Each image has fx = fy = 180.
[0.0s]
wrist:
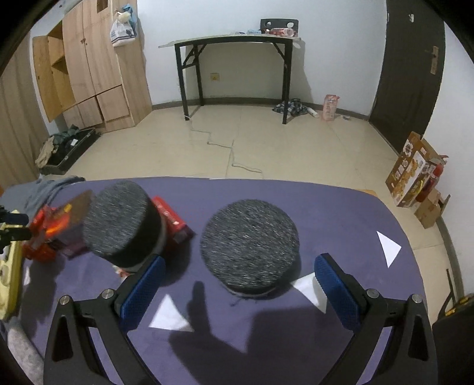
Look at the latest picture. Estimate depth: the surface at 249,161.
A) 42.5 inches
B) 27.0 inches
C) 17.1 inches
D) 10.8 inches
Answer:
A
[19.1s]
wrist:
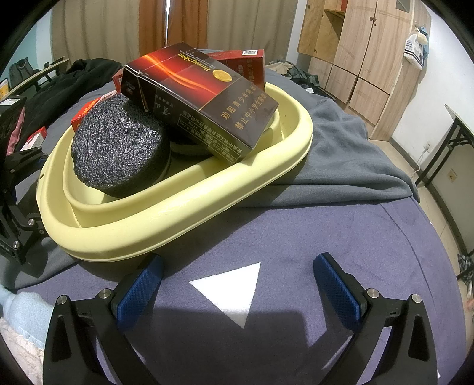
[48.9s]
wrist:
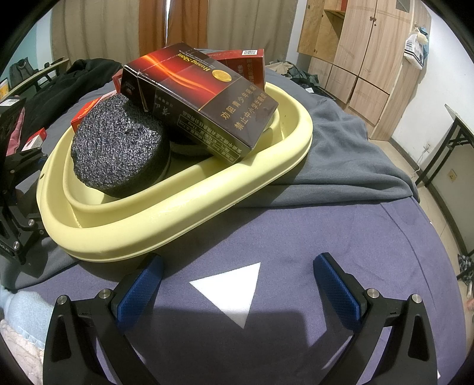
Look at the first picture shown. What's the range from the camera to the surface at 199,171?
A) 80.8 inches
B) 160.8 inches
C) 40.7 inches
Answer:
C
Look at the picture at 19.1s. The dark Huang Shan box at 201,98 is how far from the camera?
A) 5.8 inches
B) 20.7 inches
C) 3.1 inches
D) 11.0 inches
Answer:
C
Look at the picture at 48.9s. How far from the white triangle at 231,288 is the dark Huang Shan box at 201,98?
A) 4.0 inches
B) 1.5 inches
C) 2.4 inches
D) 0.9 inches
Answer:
A
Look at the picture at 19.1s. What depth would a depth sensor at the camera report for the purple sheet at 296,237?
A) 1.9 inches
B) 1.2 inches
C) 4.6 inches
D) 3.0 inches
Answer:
C
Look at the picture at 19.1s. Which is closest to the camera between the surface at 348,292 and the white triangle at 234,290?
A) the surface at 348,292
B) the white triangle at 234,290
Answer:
A
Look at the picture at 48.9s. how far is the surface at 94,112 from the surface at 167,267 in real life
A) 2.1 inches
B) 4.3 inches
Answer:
B
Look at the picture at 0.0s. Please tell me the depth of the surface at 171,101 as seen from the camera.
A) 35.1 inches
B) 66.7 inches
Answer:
B
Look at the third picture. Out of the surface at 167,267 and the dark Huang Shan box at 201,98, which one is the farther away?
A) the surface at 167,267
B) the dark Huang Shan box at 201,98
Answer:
A
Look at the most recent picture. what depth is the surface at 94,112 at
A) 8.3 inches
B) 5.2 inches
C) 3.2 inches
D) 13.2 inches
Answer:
C
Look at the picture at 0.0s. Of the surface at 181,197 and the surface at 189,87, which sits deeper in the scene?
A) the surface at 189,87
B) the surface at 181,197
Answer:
A
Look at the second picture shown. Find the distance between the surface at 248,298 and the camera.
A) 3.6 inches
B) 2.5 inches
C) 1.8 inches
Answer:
A
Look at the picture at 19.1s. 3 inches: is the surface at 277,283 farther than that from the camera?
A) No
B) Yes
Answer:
B
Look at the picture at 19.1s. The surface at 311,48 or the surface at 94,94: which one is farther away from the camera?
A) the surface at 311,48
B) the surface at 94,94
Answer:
A
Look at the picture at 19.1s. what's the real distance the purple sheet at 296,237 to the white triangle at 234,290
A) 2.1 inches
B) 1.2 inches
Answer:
A
